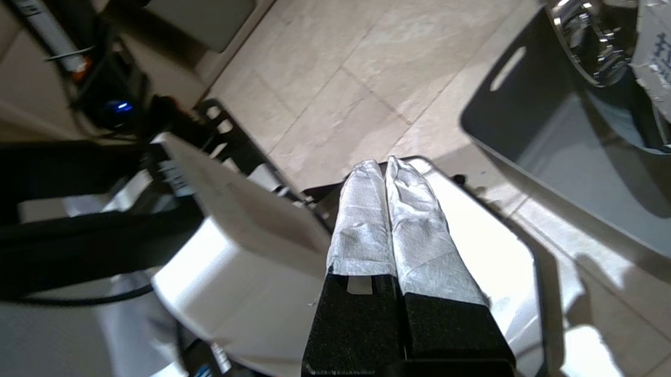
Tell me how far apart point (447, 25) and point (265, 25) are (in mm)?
746

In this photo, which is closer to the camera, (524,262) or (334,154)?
(524,262)

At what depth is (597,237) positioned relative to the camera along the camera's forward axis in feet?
2.269

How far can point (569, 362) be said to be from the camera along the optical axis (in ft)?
2.208

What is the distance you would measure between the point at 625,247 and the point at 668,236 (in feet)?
0.261

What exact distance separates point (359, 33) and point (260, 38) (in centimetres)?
46.1

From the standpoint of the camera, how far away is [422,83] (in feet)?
3.312

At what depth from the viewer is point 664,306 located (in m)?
0.619

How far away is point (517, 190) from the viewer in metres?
0.801

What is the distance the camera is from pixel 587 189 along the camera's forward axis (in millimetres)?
737

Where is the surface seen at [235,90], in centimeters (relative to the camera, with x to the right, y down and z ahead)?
(-36.9, -36.6, 147.1)

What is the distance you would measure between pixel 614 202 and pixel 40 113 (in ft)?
5.239

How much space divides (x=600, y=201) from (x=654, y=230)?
95 millimetres

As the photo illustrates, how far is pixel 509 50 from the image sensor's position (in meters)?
0.587

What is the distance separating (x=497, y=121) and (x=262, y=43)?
1056 mm

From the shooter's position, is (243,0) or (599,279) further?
(243,0)

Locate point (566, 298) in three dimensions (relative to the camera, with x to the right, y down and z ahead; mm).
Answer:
(424, 203, 702)

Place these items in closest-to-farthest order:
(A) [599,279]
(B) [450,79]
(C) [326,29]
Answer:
(A) [599,279], (B) [450,79], (C) [326,29]

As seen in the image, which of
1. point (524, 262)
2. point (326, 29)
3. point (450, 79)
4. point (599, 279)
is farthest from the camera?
point (326, 29)

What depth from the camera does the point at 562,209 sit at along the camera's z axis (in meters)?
0.717

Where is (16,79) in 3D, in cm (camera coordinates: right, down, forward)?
(-95.7, -32.7, 120.7)

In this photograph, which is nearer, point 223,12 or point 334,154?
point 334,154

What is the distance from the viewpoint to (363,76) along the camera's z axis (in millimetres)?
1134
